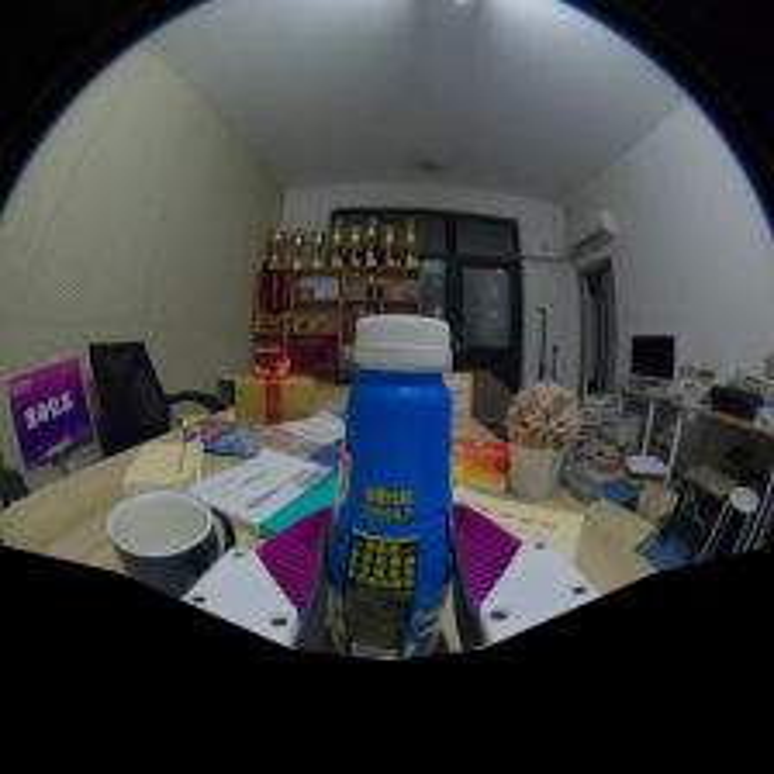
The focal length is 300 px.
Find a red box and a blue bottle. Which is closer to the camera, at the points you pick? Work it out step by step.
Red box: pixel (274, 392), depth ≈ 77.8 cm
Blue bottle: pixel (395, 468), depth ≈ 9.1 cm
Comparison: 9.1 < 77.8
Answer: blue bottle
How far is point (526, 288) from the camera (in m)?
3.404
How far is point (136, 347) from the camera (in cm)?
121.5
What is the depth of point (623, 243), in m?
2.136
